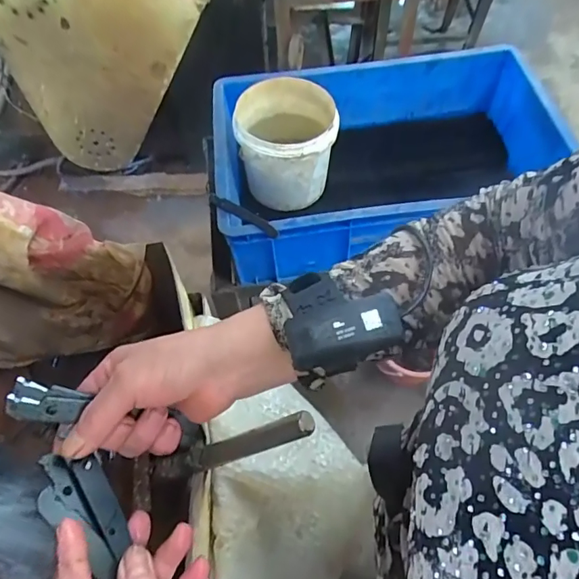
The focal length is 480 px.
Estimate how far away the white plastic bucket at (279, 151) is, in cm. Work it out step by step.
Endpoints: (285, 76), (285, 211)
True size ~ 22.2 cm
Size in the image = 211 - 76 = 135 px
Distance from the camera = focal length * true size / size in the image = 480 * 22.2 / 135 = 78.9 cm
